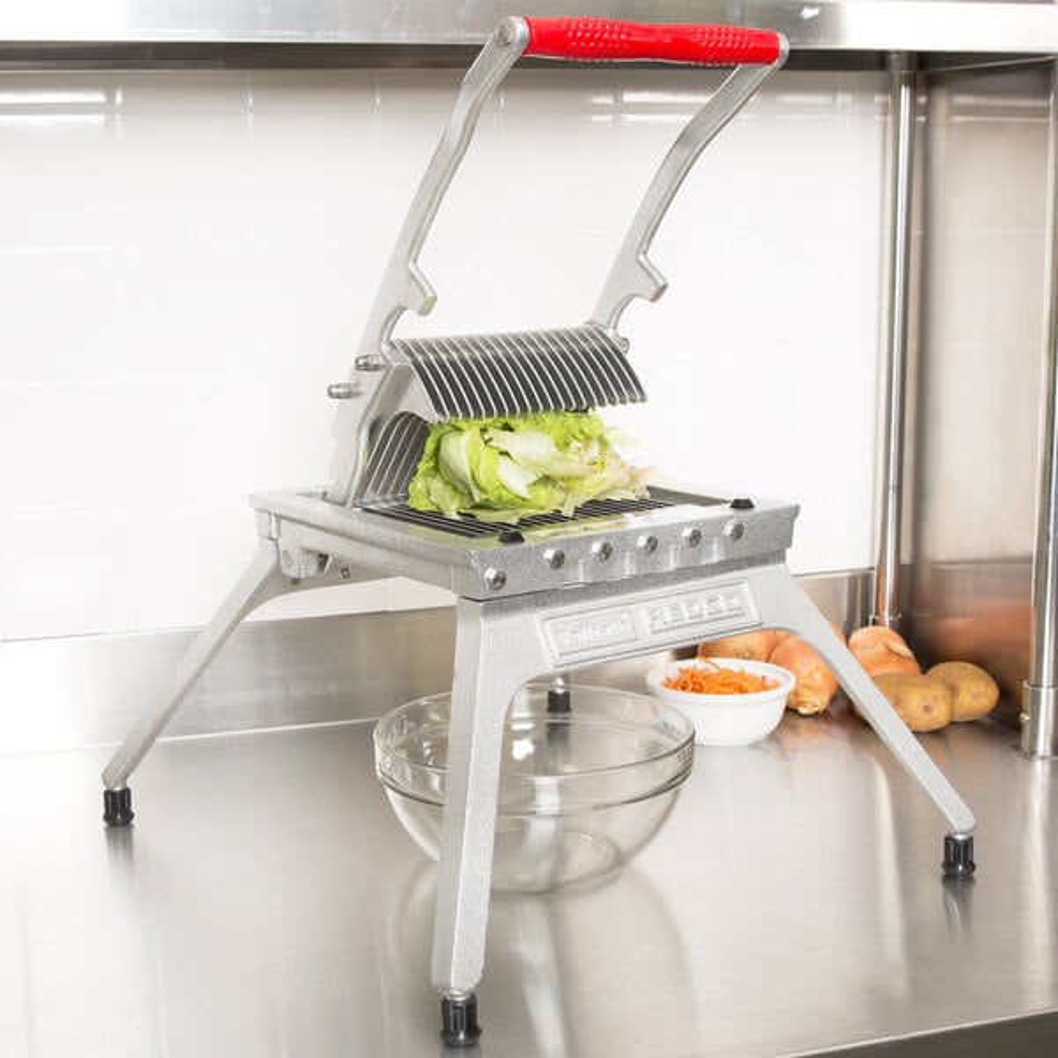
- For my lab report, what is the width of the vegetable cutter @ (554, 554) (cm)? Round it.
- 36cm
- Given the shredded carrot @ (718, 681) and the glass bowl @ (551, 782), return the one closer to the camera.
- The glass bowl
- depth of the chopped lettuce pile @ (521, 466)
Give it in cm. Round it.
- 179cm
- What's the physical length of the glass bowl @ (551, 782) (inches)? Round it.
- 9in
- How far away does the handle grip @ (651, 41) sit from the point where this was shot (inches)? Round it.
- 68in
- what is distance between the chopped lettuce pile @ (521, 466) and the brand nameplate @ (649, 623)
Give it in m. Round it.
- 0.15m
